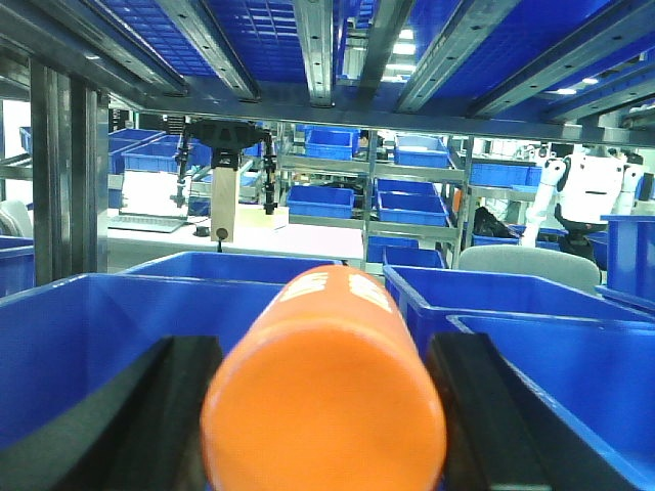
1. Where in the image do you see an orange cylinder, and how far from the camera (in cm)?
(328, 388), 9 cm
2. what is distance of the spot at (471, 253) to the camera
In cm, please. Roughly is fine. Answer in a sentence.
The distance between the camera and the spot at (471, 253) comes out to 161 cm.
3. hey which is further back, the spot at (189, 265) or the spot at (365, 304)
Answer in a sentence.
Of the spot at (189, 265) and the spot at (365, 304), the one sitting further away is the spot at (189, 265).
